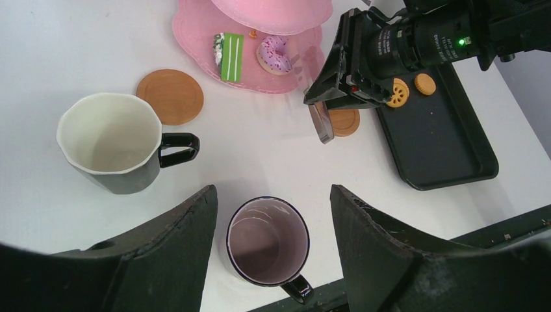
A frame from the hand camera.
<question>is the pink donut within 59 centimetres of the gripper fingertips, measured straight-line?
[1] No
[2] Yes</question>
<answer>2</answer>
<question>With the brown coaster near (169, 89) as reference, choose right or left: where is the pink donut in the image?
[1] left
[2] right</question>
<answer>2</answer>
